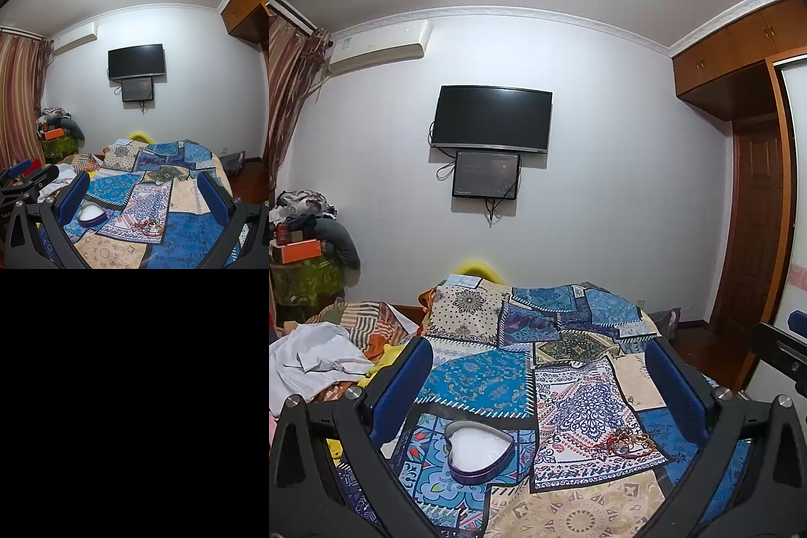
**Question:** Which is further off, the patchwork bedspread at x=189, y=231 or the spot at x=208, y=120?
**Answer:** The spot at x=208, y=120

**Question:** Which is farther from the spot the photo was taken from, the purple heart-shaped tin at x=91, y=214 or the spot at x=100, y=237?
**Answer:** The purple heart-shaped tin at x=91, y=214

**Question:** How far does the camera sit from the spot at x=227, y=95?
**Answer:** Approximately 1.33m

